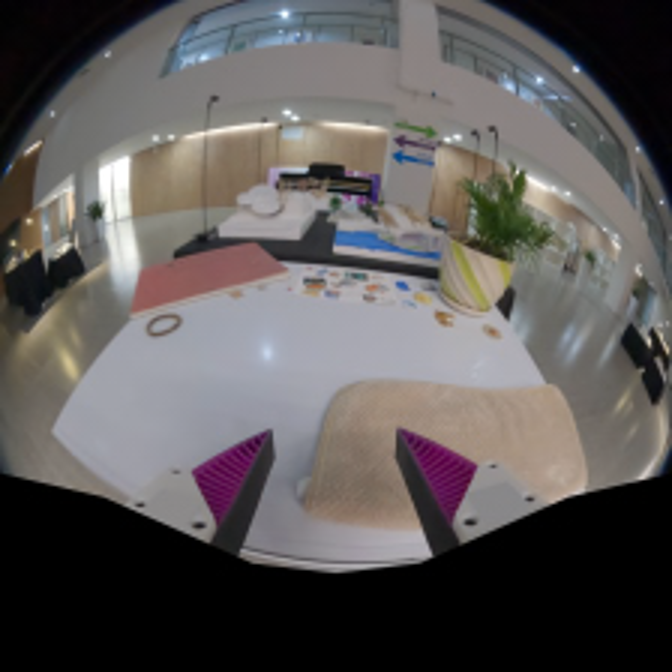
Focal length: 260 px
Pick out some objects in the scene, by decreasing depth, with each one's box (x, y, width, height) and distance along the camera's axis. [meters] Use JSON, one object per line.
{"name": "black chair", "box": [309, 162, 36, 18], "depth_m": 3.294}
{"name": "black chair", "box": [495, 285, 21, 36], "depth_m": 0.762}
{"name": "pink book", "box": [132, 243, 156, 75], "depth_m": 0.507}
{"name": "striped plant pot", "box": [438, 237, 75, 78], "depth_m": 0.473}
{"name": "green potted plant", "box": [438, 162, 117, 153], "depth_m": 0.454}
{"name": "beige cloth mat", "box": [303, 381, 285, 147], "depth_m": 0.228}

